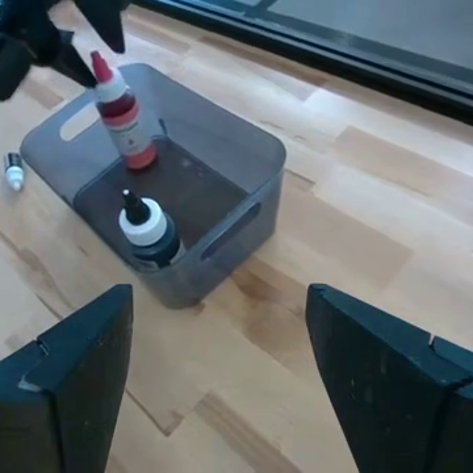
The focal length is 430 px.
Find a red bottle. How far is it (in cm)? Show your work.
Pixel: (118, 109)
Opposite edges: (91, 53), (147, 166)
Apparent span = √((147 − 91)² + (166 − 53)²) = 126 px
Actual span ≈ 11.6 cm
Distance = focal length × actual span / apparent span = 430 × 11.6 / 126 = 39.6 cm
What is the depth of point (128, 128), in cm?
37.8
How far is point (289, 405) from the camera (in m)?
0.282
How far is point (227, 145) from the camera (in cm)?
42.3
